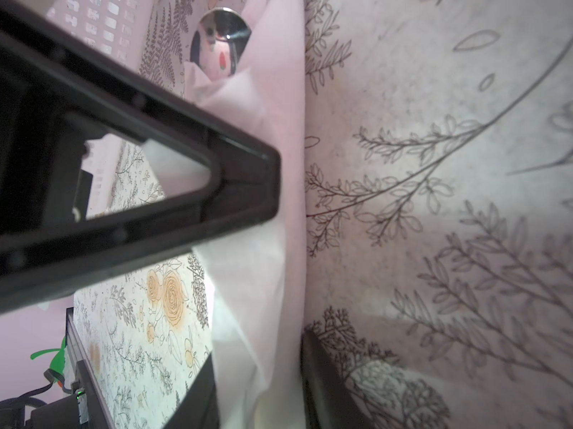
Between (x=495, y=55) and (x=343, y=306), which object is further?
(x=343, y=306)

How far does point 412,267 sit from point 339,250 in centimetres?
2.4

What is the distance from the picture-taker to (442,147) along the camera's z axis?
7.2 cm

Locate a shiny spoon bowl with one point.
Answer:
(220, 43)

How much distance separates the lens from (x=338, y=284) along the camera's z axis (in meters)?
0.09

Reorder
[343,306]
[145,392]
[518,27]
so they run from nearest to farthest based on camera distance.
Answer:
1. [518,27]
2. [343,306]
3. [145,392]

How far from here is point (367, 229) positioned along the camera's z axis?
85mm

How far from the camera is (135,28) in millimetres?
227

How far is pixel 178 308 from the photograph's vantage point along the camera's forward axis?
0.18 meters

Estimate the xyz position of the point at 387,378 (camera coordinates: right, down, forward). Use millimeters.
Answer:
(32, 49, 80)

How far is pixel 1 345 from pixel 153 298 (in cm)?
58.1

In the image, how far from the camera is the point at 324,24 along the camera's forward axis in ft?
0.32

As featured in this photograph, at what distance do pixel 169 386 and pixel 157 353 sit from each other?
2.8cm

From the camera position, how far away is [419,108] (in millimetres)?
75

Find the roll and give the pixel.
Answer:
(255, 297)

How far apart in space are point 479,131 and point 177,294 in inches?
7.45

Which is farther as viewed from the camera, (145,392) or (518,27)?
(145,392)

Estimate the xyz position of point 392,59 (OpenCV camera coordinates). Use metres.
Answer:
(0.034, -0.048, 0.081)

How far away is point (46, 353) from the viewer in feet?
1.72
